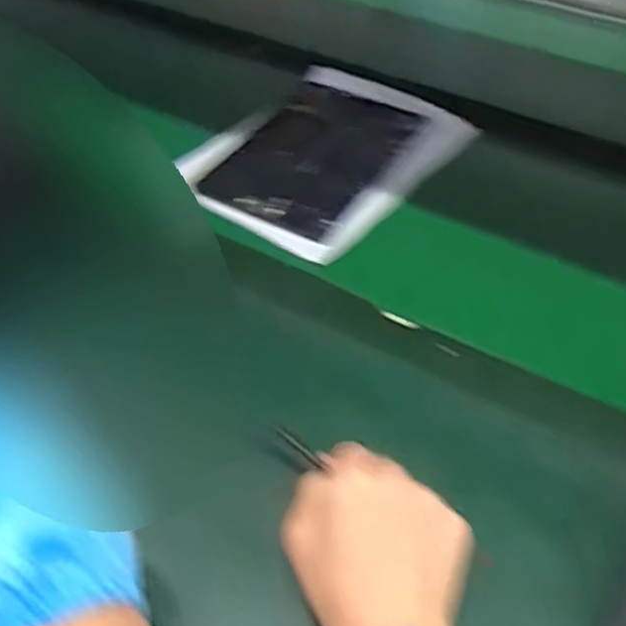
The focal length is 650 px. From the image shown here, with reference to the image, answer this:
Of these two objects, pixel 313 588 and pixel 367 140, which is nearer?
pixel 313 588

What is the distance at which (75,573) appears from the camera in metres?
0.247

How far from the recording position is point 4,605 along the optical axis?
228 mm

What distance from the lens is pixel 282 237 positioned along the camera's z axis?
0.591 m

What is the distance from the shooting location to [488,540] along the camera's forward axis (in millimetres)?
408

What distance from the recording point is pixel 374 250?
1.941 feet

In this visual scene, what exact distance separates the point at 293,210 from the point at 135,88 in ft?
1.371

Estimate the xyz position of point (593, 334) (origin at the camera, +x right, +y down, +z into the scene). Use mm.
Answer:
(228, 18, 533)

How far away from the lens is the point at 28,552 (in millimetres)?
238

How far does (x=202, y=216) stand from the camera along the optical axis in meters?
0.598

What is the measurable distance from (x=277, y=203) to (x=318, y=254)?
84mm

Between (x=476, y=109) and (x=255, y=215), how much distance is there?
292 mm

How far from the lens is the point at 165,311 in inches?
20.38

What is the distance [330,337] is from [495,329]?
0.484ft

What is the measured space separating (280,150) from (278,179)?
45 mm

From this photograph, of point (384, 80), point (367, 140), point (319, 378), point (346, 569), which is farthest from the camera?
point (384, 80)

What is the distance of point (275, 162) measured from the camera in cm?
67.0

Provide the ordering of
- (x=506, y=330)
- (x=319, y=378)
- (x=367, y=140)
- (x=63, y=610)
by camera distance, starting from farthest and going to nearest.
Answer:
(x=367, y=140) > (x=506, y=330) > (x=319, y=378) > (x=63, y=610)

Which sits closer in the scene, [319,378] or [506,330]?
[319,378]

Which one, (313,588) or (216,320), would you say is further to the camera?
(216,320)

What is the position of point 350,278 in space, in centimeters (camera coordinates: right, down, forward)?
(3.4, -3.1, 58.4)

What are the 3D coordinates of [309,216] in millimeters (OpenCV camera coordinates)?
(-4, -90, 612)

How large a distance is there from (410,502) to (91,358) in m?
0.262
